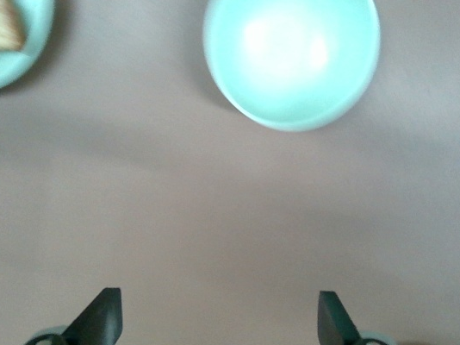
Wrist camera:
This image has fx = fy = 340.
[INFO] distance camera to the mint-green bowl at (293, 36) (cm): 30.2
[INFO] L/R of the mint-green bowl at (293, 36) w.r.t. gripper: right
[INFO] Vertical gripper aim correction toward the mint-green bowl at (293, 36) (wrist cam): up
